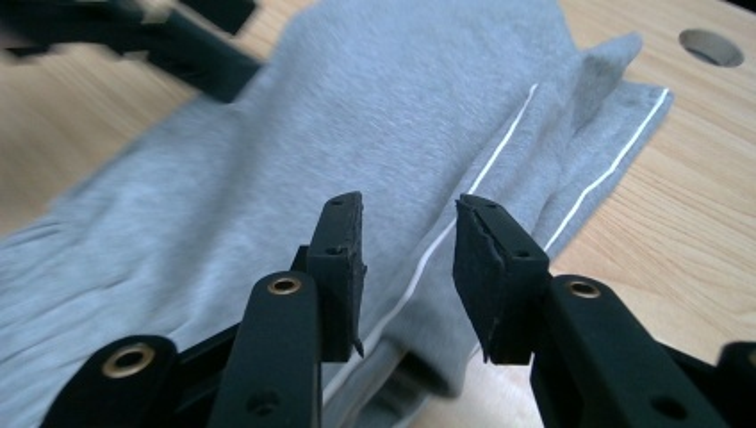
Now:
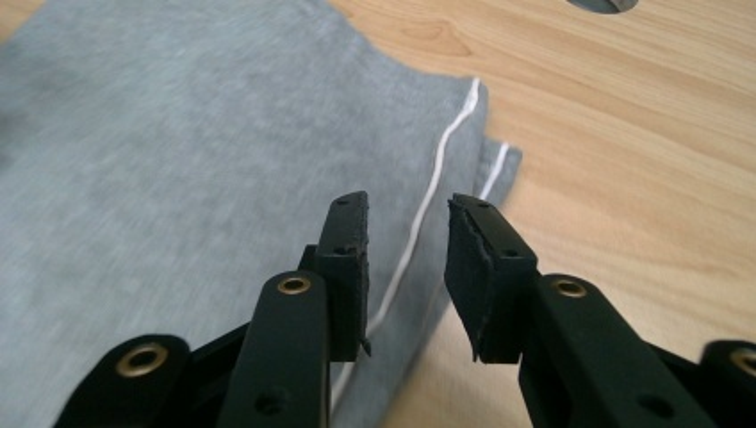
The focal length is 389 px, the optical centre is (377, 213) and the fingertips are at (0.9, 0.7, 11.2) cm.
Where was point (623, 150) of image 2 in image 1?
[727, 149]
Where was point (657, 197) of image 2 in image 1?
[751, 179]
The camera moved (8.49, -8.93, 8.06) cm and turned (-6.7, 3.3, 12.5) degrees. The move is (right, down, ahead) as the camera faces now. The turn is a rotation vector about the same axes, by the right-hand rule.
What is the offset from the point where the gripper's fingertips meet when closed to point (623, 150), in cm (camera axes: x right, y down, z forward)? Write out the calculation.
Match in image 1: (727, 149)
Lens distortion: small
Corrected for the turn = (727, 149) rotated by (6.7, -3.3, -12.5) degrees = (674, 34)
Parallax in y = 34 - 150 = -116 px
Pixels from centre = 34 - 213 = -179 px
Depth = (focal length × move down - pixels from centre × move ahead) / parallax = (389 × (-8.93) - (-179) × 8.06) / (-116) = (-3473.77 - (-1442.74)) / (-116) = -2031.03 / (-116) = 17.5 cm
Right of the camera = (x - centre x) × depth / focal length = (623 - 377) × 17.5 / 389 = 11.1 cm
Down from the camera = (y - centre y) × depth / focal length = (150 - 213) × 17.5 / 389 = -2.8 cm
From the fingertips = (right, down, depth) - fingertips = (11.1, -2.8, 17.5) - (0.9, 0.7, 11.2) = (10.2, -3.5, 6.3) cm
Between the fingers? no
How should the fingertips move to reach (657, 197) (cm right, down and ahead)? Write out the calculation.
Match in image 1: (751, 179)
Lens distortion: small
Corrected for the turn = (751, 179) rotated by (6.7, -3.3, -12.5) degrees = (700, 59)
Parallax in y = 59 - 197 = -138 px
Pixels from centre = 59 - 213 = -154 px
Depth = (focal length × move down - pixels from centre × move ahead) / parallax = (389 × (-8.93) - (-154) × 8.06) / (-138) = (-3473.77 - (-1241.24)) / (-138) = -2232.53 / (-138) = 16.2 cm
Right of the camera = (x - centre x) × depth / focal length = (657 - 377) × 16.2 / 389 = 11.7 cm
Down from the camera = (y - centre y) × depth / focal length = (197 - 213) × 16.2 / 389 = -0.7 cm
From the fingertips = (right, down, depth) - fingertips = (11.7, -0.7, 16.2) - (0.9, 0.7, 11.2) = (10.8, -1.4, 5.0) cm
Between the fingers? no
